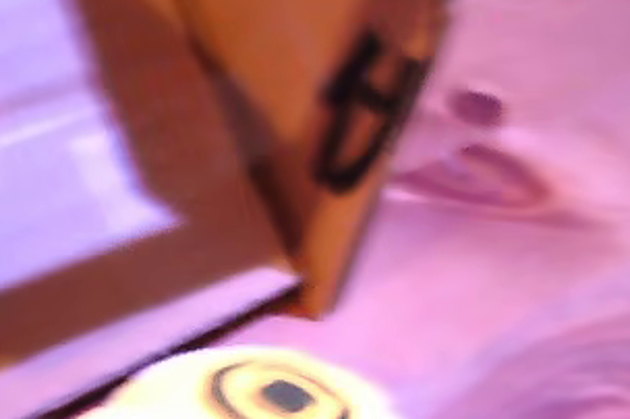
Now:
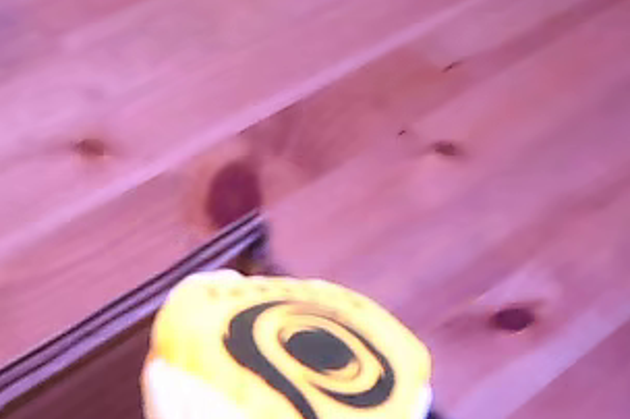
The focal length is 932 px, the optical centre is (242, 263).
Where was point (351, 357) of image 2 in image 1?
moved
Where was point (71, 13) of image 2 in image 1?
out of view
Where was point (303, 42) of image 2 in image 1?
out of view
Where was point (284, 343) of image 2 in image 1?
moved
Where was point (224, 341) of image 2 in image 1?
moved
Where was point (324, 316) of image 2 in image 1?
moved
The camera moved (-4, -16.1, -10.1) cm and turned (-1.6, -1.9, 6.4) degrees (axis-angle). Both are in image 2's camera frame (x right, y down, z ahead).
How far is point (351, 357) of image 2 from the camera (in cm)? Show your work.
Match in image 1: it moved, so can't triangulate
Estimated depth: about 11.1 cm
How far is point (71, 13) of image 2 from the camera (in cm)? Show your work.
Match in image 1: out of view, so can't triangulate
Estimated depth: about 49.6 cm
